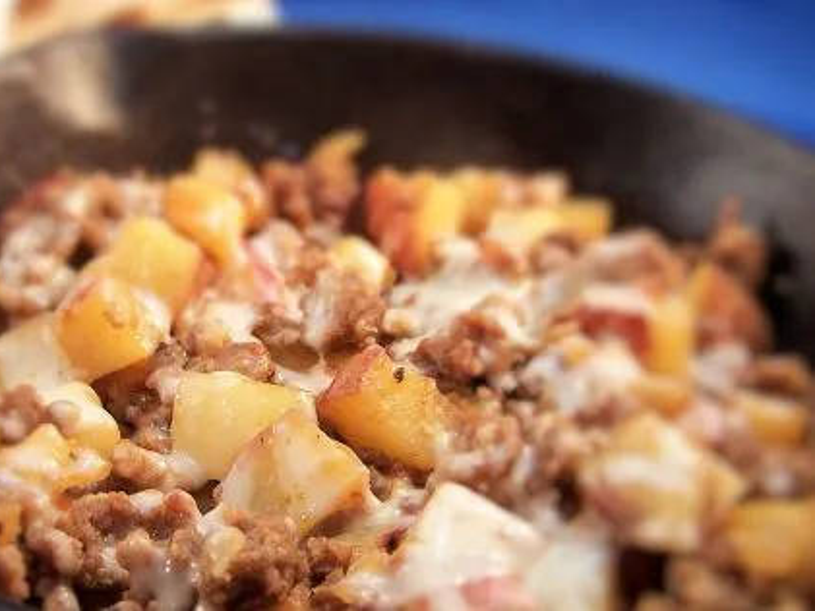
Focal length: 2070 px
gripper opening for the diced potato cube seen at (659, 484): 2 centimetres.
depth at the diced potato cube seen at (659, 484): 32 centimetres.
